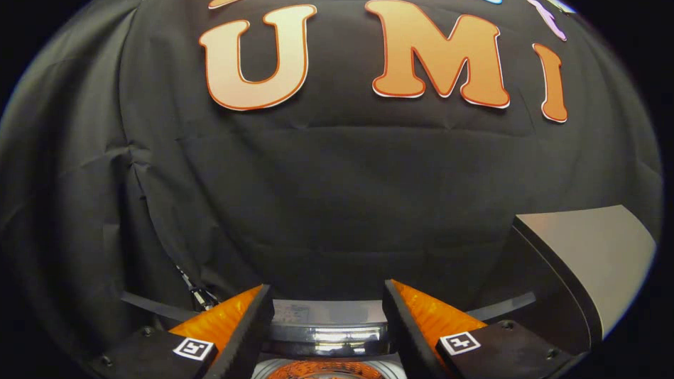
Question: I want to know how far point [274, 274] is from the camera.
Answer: about 69.9cm

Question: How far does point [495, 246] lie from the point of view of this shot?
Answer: about 59.5cm

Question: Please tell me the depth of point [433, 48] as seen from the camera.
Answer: about 41.0cm

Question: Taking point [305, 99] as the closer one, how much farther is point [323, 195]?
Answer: about 8.7cm

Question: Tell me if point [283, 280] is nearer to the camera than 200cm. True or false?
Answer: true

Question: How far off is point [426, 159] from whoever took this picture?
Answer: about 52.8cm

